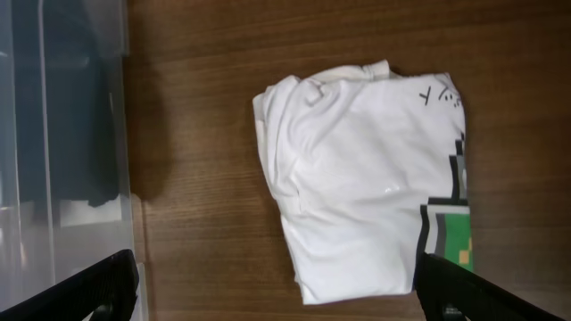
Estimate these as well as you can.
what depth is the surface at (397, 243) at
Estimated at 21.1 centimetres.

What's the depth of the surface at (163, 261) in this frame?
It's about 26.4 centimetres away.

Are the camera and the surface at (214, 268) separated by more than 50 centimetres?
no

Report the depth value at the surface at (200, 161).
I'd say 26.7 centimetres.

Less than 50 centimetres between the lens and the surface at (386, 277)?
yes

